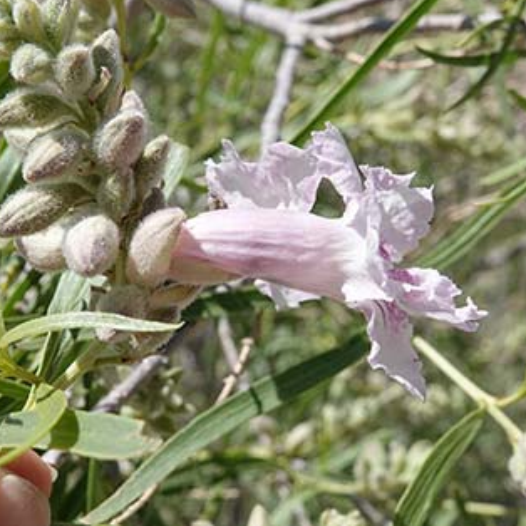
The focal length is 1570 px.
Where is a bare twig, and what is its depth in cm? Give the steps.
Location: (280, 91)
Endpoints: (265, 149), (297, 37)
Apparent size = √((297 - 265)² + (149 - 37)²) = 116 px
Real size ≈ 1.8 cm
Distance from the camera = focal length × real size / apparent size = 1570 × 1.8 / 116 = 24.4 cm
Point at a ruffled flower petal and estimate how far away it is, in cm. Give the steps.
Location: (265, 178)
Endpoints: (206, 178), (319, 180)
Apparent size = √((319 - 206)² + (180 - 178)²) = 113 px
Real size ≈ 1.2 cm
Distance from the camera = focal length × real size / apparent size = 1570 × 1.2 / 113 = 16.7 cm
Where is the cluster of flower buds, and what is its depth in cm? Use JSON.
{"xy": [81, 154], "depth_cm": 16.5}
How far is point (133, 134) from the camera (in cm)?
16.2
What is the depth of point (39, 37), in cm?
17.0
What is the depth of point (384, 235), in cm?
17.1
